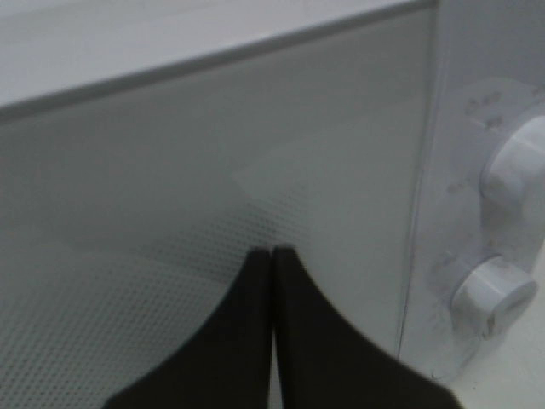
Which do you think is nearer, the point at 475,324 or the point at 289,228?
the point at 289,228

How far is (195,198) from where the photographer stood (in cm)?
10.3

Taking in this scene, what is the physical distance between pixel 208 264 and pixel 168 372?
51mm

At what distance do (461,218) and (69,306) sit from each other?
14.3 cm

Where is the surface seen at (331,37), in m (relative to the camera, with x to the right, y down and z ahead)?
(0.014, -0.035, 0.100)

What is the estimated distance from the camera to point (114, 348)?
11.4cm

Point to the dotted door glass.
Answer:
(154, 196)

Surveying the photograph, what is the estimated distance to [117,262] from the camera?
10.1 cm

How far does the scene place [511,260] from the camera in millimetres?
214

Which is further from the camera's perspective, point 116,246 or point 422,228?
point 422,228

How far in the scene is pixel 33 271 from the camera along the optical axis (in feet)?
0.303

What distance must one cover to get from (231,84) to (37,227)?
0.051 m

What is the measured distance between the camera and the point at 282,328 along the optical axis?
0.288 ft

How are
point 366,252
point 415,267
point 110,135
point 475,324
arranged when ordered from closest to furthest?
point 110,135
point 366,252
point 415,267
point 475,324

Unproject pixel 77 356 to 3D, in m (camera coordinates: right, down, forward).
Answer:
(-0.050, 0.044, 0.109)

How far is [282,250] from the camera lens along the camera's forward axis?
0.375 feet

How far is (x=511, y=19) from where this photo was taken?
0.124 meters
